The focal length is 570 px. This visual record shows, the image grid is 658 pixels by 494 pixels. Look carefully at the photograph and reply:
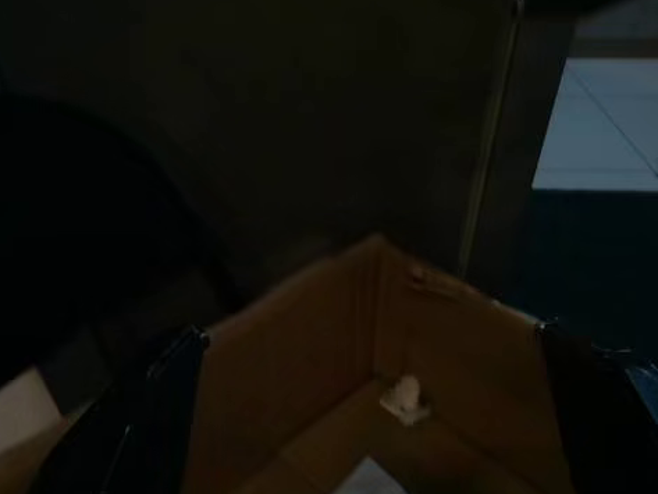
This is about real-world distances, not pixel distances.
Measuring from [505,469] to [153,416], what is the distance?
475 mm

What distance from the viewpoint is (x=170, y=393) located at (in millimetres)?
90

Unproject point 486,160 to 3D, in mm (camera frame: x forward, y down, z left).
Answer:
(591, -89, -163)

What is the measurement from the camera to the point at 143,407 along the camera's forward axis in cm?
8.0

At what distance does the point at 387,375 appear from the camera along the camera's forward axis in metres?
0.556

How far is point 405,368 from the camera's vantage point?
21.07 inches

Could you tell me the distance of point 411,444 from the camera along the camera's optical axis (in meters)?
0.506

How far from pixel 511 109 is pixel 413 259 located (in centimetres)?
20.0

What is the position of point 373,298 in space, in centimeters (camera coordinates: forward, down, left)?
(51.5, 4.7, -4.1)

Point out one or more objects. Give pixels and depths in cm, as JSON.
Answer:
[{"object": "white scrap", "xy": [402, 400], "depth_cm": 52.4}]

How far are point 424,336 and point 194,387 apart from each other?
41.5 cm

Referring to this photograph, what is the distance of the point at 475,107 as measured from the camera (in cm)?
56.2

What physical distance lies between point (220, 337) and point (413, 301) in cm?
17.6

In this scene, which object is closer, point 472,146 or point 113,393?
point 113,393

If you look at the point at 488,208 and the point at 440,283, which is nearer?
the point at 440,283

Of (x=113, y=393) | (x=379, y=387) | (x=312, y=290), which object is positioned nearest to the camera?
(x=113, y=393)

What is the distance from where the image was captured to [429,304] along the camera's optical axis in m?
0.478

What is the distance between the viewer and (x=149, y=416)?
0.267ft
